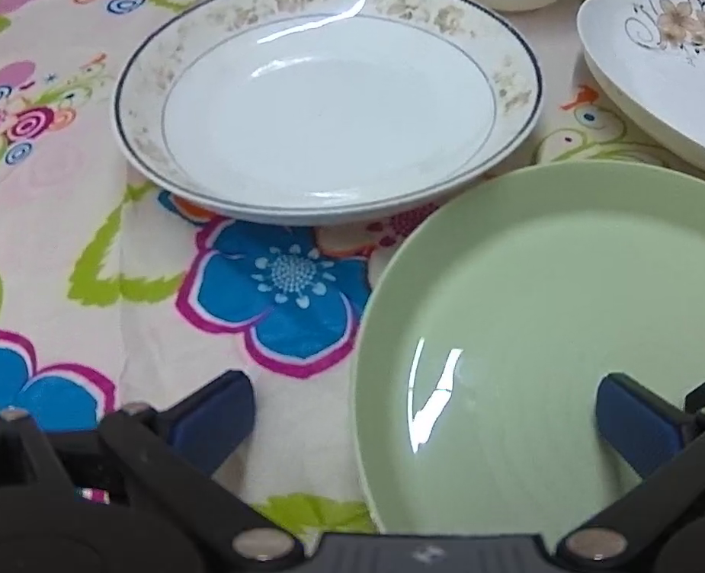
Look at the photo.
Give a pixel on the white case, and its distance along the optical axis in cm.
White case not found.
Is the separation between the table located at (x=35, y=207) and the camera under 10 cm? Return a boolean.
False
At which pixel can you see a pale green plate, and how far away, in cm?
(x=629, y=314), 17.5 cm
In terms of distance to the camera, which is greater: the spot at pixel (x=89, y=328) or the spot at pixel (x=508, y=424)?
spot at pixel (x=89, y=328)
